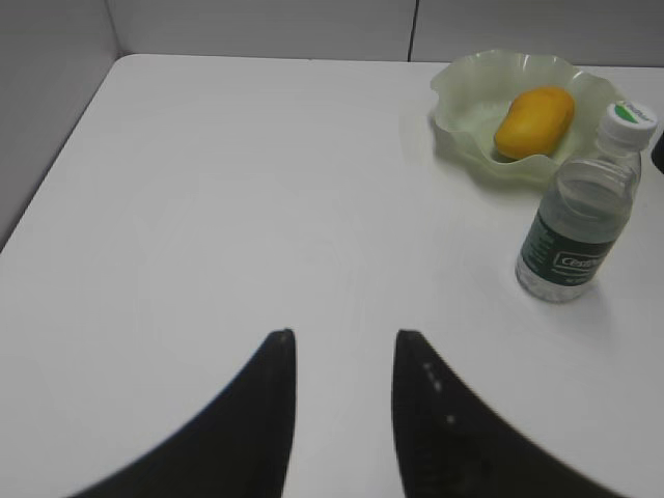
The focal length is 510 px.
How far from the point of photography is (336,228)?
0.486 m

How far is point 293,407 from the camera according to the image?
0.367 ft

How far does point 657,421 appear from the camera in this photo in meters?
0.364

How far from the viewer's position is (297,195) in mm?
516

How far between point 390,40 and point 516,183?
0.919ft

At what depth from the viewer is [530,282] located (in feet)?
1.403

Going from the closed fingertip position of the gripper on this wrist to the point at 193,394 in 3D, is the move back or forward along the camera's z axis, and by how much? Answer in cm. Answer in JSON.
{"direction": "forward", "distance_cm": 25.0}

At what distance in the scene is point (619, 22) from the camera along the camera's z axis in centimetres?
67.2

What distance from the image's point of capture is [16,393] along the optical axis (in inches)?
14.45

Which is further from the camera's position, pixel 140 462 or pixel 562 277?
pixel 562 277

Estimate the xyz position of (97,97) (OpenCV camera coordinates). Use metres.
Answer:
(-0.287, -0.162, 0.628)

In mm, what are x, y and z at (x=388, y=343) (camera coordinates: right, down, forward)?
(44, 89, 401)

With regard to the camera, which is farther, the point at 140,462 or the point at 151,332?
the point at 151,332

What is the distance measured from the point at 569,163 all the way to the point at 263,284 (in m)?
0.257

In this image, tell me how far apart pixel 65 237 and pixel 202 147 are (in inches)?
6.67

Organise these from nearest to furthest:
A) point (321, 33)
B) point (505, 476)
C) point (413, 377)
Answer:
point (505, 476) < point (413, 377) < point (321, 33)

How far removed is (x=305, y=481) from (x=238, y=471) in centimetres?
29.5

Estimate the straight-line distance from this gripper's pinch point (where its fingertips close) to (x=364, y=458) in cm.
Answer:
25.2

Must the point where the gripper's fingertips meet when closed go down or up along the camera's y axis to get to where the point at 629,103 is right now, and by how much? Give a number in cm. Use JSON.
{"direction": "up", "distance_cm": 11.8}

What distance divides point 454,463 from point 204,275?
396mm

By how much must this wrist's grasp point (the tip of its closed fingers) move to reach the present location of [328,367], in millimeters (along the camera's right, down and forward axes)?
(-5, 69, 266)

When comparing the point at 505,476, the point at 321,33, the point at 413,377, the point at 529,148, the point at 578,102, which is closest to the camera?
the point at 505,476

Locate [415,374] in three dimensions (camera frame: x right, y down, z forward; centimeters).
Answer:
(1.6, 2.7, 9.5)

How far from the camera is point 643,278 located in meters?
0.452

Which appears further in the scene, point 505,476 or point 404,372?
point 404,372

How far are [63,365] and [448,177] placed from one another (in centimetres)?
39.1

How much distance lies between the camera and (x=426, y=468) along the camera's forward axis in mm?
84
